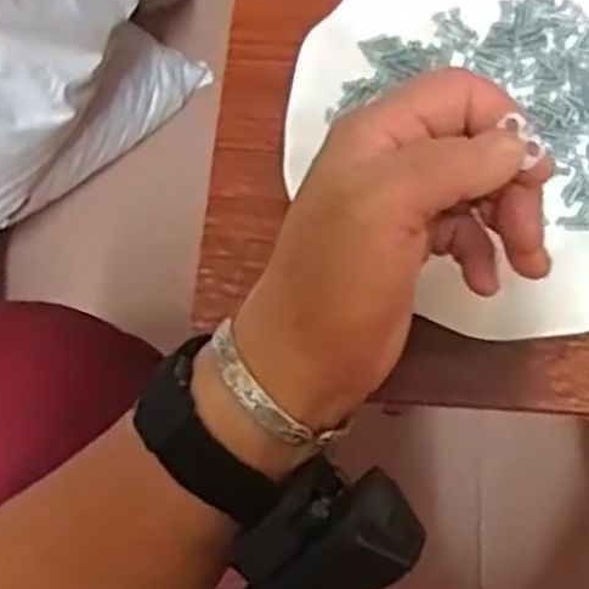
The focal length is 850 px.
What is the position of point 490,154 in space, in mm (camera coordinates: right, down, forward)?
(61, -43, 261)

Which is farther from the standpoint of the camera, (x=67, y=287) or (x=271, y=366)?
(x=67, y=287)

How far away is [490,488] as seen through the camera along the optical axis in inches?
33.67

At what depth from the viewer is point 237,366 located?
0.901ft

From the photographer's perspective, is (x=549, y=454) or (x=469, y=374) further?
(x=549, y=454)

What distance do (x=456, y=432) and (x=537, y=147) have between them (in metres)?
0.625

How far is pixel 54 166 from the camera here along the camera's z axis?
0.837 metres

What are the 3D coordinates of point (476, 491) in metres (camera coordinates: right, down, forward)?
(0.180, 0.192, 0.858)

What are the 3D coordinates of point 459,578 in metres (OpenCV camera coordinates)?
(0.161, 0.273, 0.852)

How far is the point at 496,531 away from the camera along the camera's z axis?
0.852 m

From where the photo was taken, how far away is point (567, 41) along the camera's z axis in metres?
0.378

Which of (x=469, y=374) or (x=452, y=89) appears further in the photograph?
(x=469, y=374)

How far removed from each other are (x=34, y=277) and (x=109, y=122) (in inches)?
7.94

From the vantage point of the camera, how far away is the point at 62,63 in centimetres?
71.1

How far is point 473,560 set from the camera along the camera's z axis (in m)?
0.852

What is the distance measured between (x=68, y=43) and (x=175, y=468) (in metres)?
0.519

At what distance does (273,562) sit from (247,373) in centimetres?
6.1

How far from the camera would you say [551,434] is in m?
0.847

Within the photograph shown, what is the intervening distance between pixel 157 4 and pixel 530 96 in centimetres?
65.5

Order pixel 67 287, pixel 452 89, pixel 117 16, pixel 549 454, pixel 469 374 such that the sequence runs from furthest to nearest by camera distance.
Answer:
pixel 67 287
pixel 549 454
pixel 117 16
pixel 469 374
pixel 452 89

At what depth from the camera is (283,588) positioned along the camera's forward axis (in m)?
0.286

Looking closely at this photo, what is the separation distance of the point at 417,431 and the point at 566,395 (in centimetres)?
52.0

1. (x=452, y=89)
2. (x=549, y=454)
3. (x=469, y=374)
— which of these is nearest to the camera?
(x=452, y=89)
